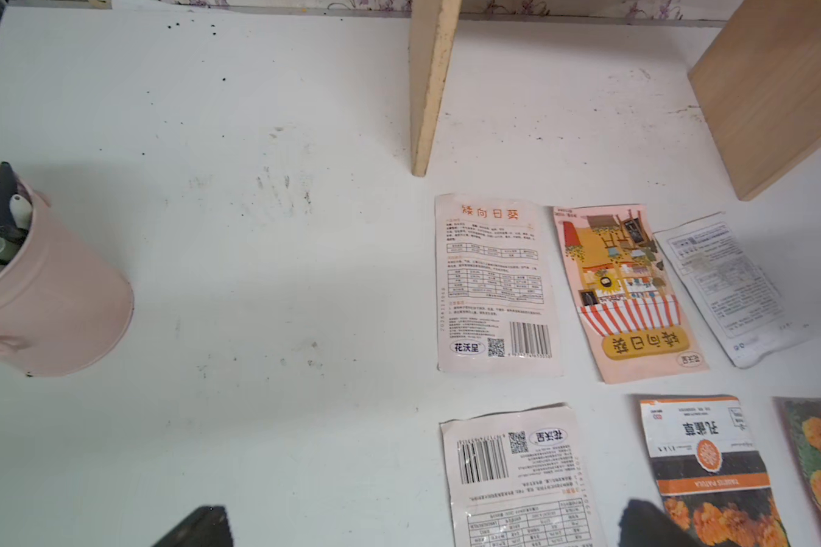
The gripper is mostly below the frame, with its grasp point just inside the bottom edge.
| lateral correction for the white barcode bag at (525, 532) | right |
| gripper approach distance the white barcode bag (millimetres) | 134 |
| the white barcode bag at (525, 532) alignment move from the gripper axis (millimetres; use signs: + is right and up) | [74, -200] |
